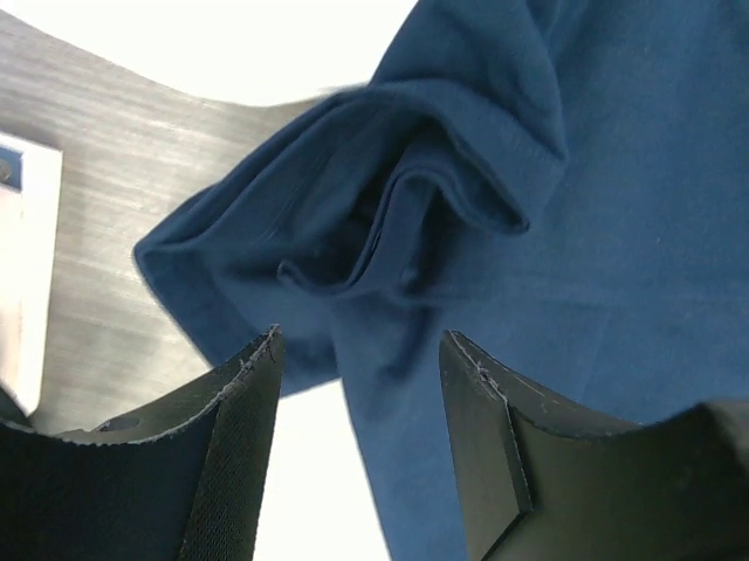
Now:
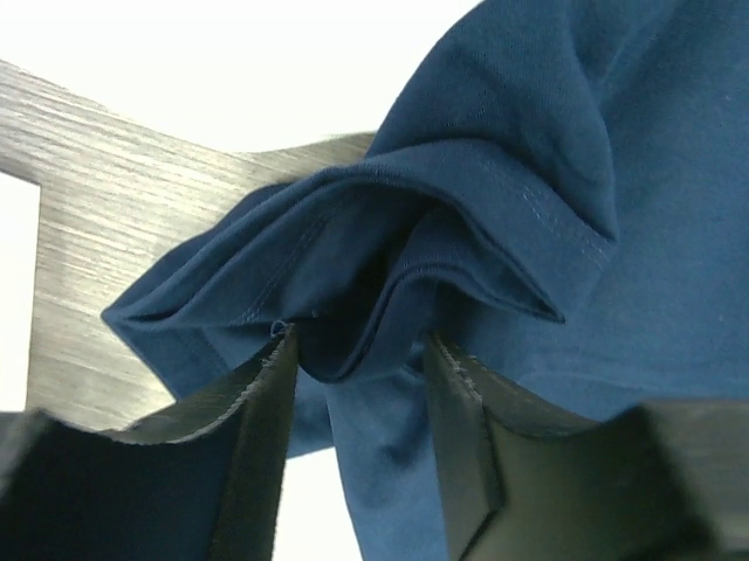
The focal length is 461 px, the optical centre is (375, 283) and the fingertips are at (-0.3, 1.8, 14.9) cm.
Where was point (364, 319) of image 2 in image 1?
[364, 234]
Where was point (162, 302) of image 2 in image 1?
[192, 223]
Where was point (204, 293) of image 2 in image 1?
[231, 211]
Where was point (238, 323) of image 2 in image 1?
[256, 244]
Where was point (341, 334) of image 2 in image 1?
[344, 257]
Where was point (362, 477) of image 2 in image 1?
[364, 395]
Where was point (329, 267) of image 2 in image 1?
[335, 191]
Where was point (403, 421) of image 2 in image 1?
[399, 342]
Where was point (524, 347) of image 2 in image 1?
[500, 269]
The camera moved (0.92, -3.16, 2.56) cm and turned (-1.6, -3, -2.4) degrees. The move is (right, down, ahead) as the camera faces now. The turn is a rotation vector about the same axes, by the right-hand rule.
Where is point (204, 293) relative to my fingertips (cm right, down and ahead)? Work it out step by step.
Same point in image 1: (231, 211)
Lens distortion: small
Corrected for the turn = (231, 211) rotated by (1.6, 3, 2.4) degrees = (260, 193)
Shift in y = 193 - 293 = -100 px
Pixels from centre = 193 - 283 = -90 px
Depth = (focal length * move down - pixels from centre * move ahead) / shift = (461 * (-3.16) - (-90) * 2.56) / (-100) = (-1456.76 - (-230.4)) / (-100) = -1226.36 / (-100) = 12.3 cm
Right of the camera = (x - centre x) * depth / focal length = (204 - 375) * 12.3 / 461 = -4.6 cm
Down from the camera = (y - centre y) * depth / focal length = (293 - 283) * 12.3 / 461 = 0.3 cm
Offset = (right, down, depth) - fingertips = (-4.6, 0.3, 12.3) - (-0.3, 1.8, 14.9) = (-4.3, -1.5, -2.6) cm
If I closed now, would that point be between the fingertips? no
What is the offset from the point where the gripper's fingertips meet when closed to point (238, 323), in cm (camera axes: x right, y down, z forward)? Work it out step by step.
Same point in image 1: (256, 244)
Lens distortion: small
Corrected for the turn = (256, 244) rotated by (1.6, 3, 2.4) degrees = (283, 227)
Shift in y = 227 - 323 = -96 px
Pixels from centre = 227 - 283 = -56 px
Depth = (focal length * move down - pixels from centre * move ahead) / shift = (461 * (-3.16) - (-56) * 2.56) / (-96) = (-1456.76 - (-143.36)) / (-96) = -1313.4 / (-96) = 13.7 cm
Right of the camera = (x - centre x) * depth / focal length = (238 - 375) * 13.7 / 461 = -4.1 cm
Down from the camera = (y - centre y) * depth / focal length = (323 - 283) * 13.7 / 461 = 1.2 cm
Offset = (right, down, depth) - fingertips = (-4.1, 1.2, 13.7) - (-0.3, 1.8, 14.9) = (-3.8, -0.6, -1.2) cm
If I closed now, would that point be between the fingertips? maybe
